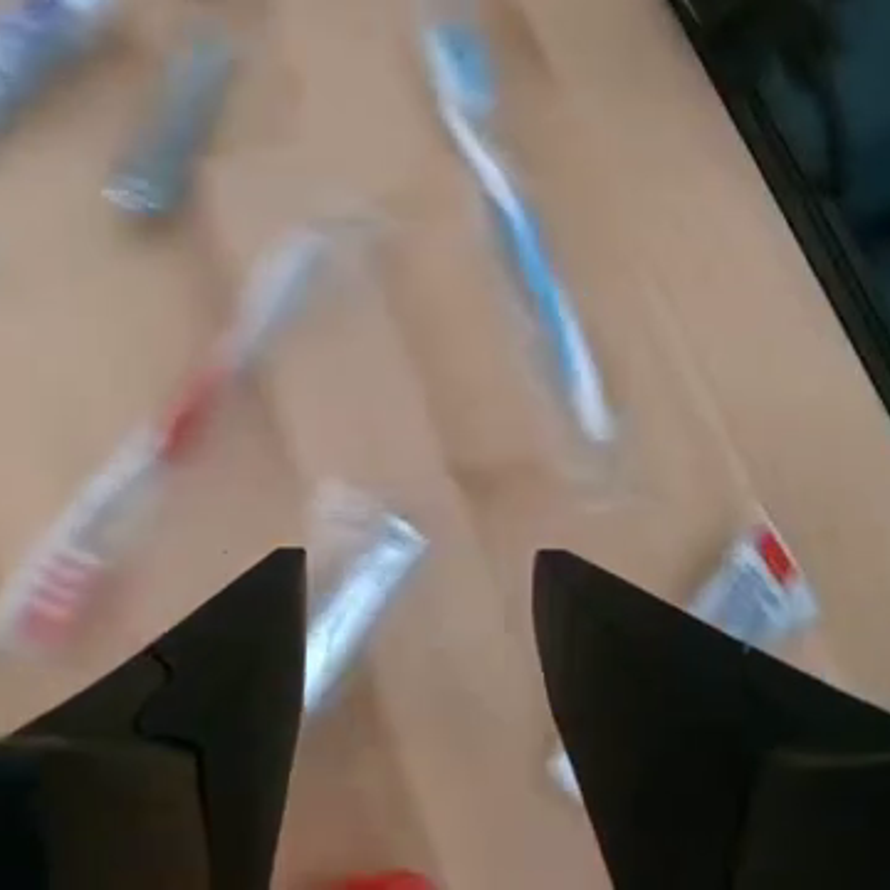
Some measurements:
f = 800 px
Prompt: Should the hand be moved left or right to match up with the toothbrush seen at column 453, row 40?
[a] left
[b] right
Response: [b] right

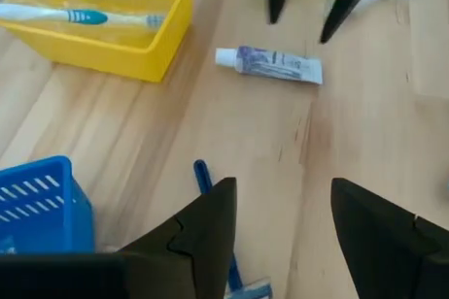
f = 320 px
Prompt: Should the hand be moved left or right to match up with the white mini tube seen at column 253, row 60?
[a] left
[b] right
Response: [a] left

